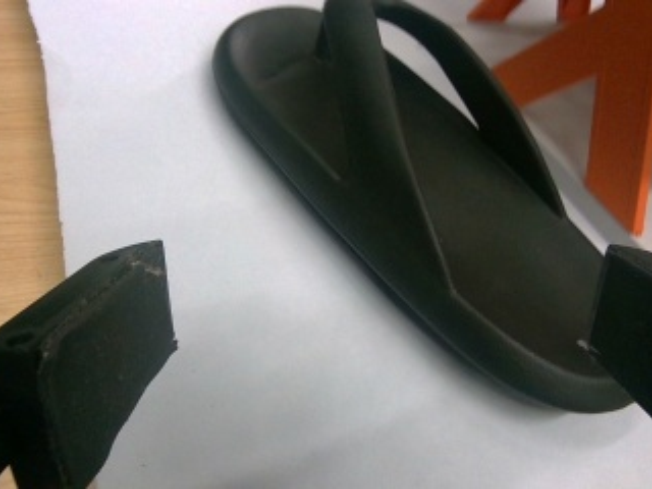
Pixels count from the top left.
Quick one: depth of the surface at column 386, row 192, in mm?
172 mm
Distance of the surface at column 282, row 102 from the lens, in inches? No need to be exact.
9 in
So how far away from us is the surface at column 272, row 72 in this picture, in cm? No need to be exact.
25 cm
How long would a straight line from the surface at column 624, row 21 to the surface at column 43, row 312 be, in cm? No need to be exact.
26 cm
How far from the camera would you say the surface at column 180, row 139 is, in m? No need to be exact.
0.23 m
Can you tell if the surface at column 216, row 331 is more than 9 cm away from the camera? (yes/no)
Yes
